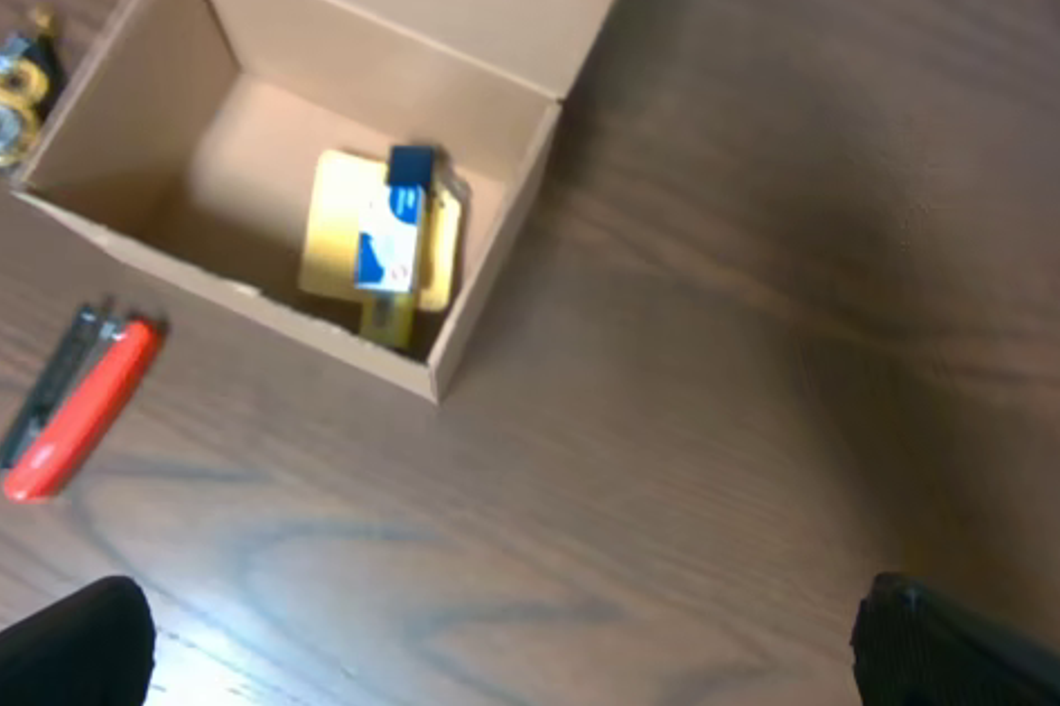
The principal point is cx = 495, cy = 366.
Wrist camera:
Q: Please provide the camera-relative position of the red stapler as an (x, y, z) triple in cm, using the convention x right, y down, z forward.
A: [-19.9, -0.8, 37.0]
